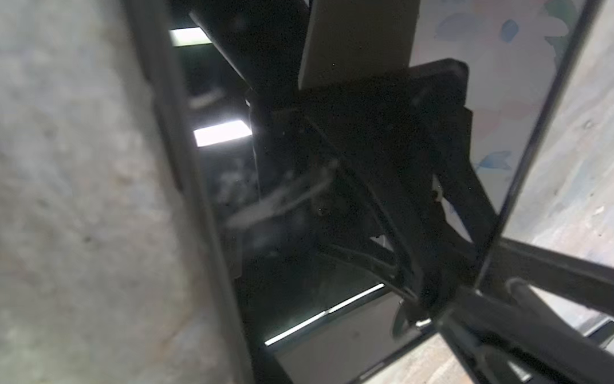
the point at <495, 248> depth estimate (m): 0.111
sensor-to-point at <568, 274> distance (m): 0.102
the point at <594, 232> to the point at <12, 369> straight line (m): 0.228
